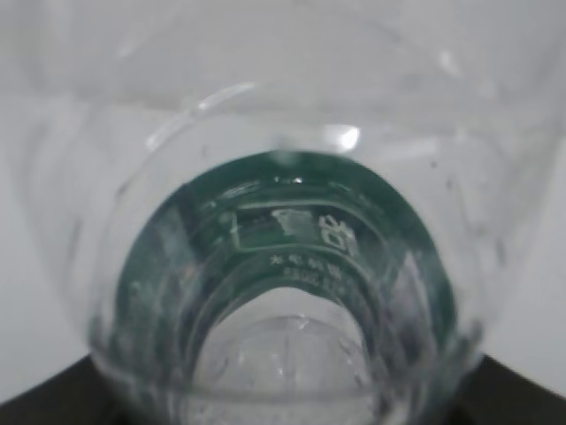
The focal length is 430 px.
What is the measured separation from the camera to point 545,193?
0.29 m

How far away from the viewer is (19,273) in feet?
0.71

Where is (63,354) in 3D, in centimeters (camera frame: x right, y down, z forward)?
(-9.2, 6.5, 18.1)

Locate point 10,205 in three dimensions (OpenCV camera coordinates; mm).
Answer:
(-161, 5, 257)

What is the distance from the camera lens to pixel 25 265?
22.0 centimetres

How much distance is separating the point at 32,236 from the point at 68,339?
0.08 m

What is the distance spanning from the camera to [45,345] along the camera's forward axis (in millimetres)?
184

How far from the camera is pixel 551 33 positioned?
333 millimetres

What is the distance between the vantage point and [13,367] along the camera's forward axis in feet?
0.57

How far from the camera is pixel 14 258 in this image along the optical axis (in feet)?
0.73

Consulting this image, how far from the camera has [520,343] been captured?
0.643 ft

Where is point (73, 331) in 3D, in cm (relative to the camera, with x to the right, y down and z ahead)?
(-9.2, 5.9, 19.0)

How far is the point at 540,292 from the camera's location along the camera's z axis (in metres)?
0.22
